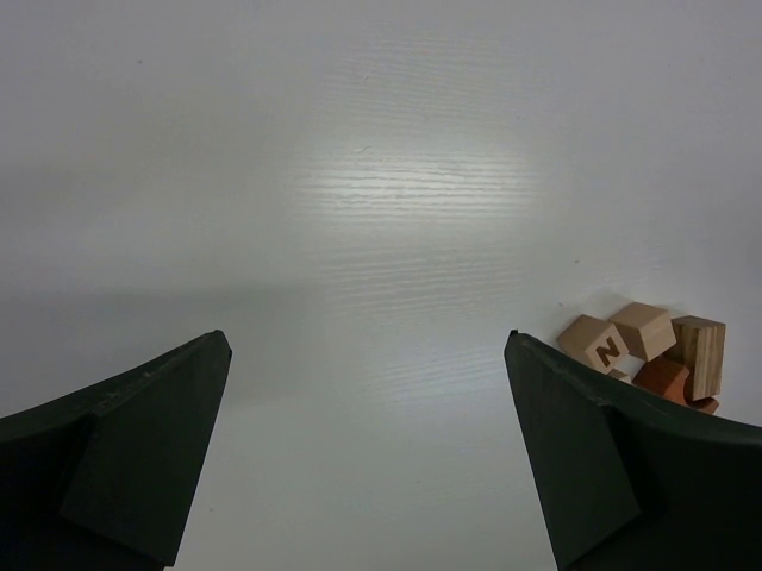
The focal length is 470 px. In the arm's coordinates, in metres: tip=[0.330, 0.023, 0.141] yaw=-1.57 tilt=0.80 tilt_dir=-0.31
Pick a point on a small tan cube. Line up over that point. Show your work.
Small tan cube: at (644, 326)
Going straight down, the gripper lands at: (305, 291)
Offset right in the image ~ 0.238 m
Offset up in the image ~ -0.034 m
Image right, in the arm's axes = (cos(yaw), sin(yaw)) = (cos(-1.57), sin(-1.57)) = (0.001, -1.000)
Image up, in the arm's axes = (-sin(yaw), cos(yaw)) = (1.000, 0.001)
Move = offset right * image right + offset up * image up = 0.238 * (0.001, -1.000) + (-0.034) * (1.000, 0.001) = (-0.034, -0.238) m
Goal = tip + move = (0.330, 0.023) + (-0.034, -0.238) = (0.296, -0.215) m
Distance to move = sqrt((-0.034)**2 + (-0.238)**2) = 0.240 m
Lined up already (within 0.02 m)? 0.240 >= 0.02, so no
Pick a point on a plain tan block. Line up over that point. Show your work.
Plain tan block: at (699, 350)
Going straight down, the gripper lands at: (305, 291)
Offset right in the image ~ 0.297 m
Offset up in the image ~ -0.058 m
Image right, in the arm's axes = (cos(yaw), sin(yaw)) = (cos(-1.57), sin(-1.57)) = (0.001, -1.000)
Image up, in the arm's axes = (-sin(yaw), cos(yaw)) = (1.000, 0.001)
Move = offset right * image right + offset up * image up = 0.297 * (0.001, -1.000) + (-0.058) * (1.000, 0.001) = (-0.058, -0.297) m
Goal = tip + move = (0.330, 0.023) + (-0.058, -0.297) = (0.272, -0.274) m
Distance to move = sqrt((-0.058)**2 + (-0.297)**2) = 0.303 m
Lined up already (within 0.02 m)? 0.303 >= 0.02, so no
